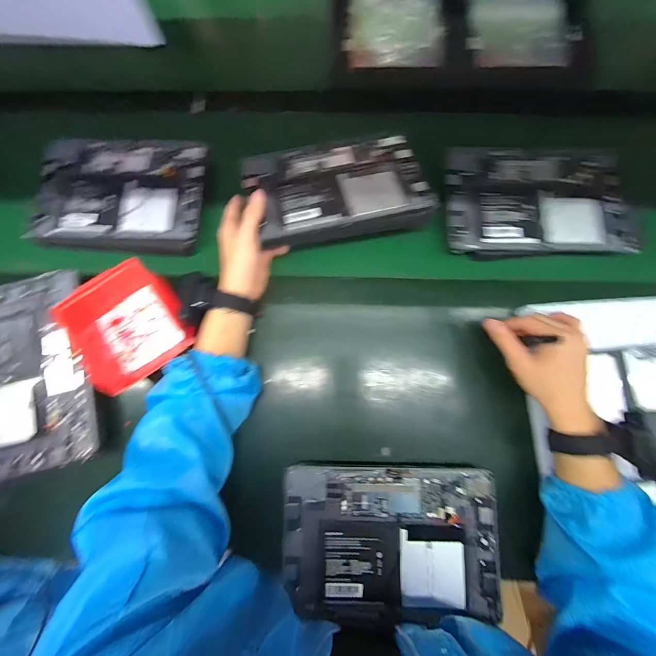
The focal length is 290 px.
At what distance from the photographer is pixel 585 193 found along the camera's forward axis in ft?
1.42

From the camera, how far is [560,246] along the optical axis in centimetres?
40.7

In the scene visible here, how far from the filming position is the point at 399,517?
1.178ft

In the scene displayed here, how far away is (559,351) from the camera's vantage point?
0.31 m

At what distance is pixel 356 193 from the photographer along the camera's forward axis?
41.0 cm

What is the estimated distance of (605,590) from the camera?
278 mm

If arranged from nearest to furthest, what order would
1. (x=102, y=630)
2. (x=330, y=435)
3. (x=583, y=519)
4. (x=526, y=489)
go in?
(x=102, y=630) → (x=583, y=519) → (x=526, y=489) → (x=330, y=435)

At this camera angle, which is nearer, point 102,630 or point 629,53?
point 102,630

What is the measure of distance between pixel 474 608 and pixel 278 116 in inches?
28.78

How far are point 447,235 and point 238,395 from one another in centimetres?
36.3

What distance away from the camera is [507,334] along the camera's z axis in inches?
13.82

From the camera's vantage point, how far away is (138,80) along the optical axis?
741 mm

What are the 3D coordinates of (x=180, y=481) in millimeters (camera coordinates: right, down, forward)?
(-154, 161, 305)

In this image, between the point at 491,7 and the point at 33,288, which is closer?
the point at 33,288

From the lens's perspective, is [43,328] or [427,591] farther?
[43,328]

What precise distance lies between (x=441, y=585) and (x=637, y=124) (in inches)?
34.85

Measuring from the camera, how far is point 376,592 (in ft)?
1.14

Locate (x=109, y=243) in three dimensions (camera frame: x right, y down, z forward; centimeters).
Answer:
(-33.0, -12.7, 44.0)

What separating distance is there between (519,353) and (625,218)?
0.907ft

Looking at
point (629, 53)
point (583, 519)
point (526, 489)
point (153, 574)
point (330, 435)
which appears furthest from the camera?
point (629, 53)

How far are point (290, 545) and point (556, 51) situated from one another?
851 mm

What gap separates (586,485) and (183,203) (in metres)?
0.62

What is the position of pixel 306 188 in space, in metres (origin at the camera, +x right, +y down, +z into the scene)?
(-0.031, -0.200, 0.418)
